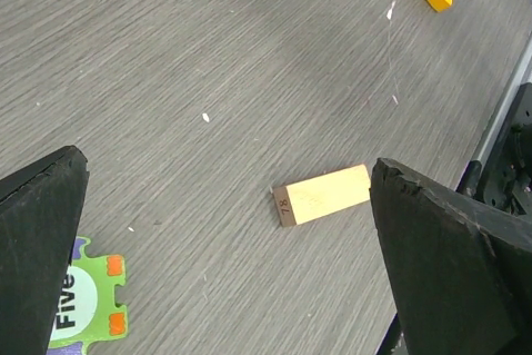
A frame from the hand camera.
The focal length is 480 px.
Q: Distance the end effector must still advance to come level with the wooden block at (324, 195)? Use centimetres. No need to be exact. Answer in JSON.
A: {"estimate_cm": 7}
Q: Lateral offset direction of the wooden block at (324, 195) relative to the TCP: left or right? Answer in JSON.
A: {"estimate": "right"}
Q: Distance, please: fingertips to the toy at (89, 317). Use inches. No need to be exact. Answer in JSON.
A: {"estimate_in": 4}
